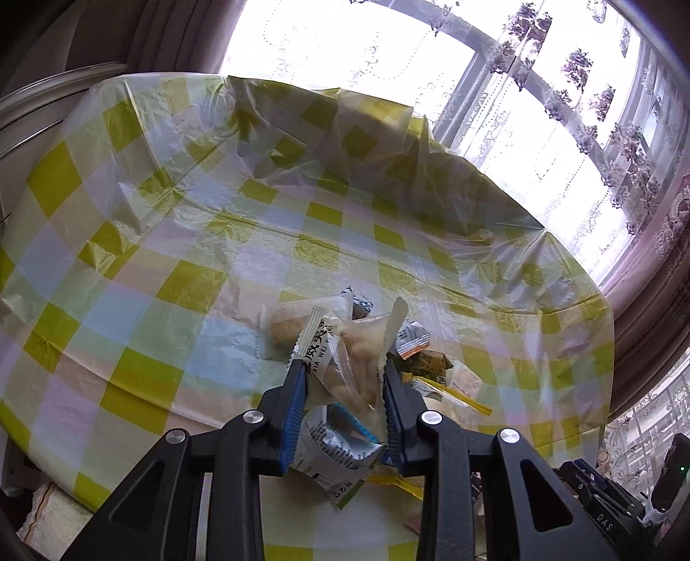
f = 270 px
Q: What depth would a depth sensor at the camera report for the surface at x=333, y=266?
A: 32.2 cm
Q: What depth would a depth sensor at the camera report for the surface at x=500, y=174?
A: 64.1 cm
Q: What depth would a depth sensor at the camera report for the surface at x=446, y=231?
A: 53.2 cm
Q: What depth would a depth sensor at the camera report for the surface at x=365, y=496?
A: 15.6 cm
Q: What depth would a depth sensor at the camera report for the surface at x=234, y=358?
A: 19.7 cm
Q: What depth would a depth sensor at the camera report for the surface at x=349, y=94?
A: 40.8 cm
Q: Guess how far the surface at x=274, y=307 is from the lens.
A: 23.1 cm
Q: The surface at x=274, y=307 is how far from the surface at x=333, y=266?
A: 11.4 cm
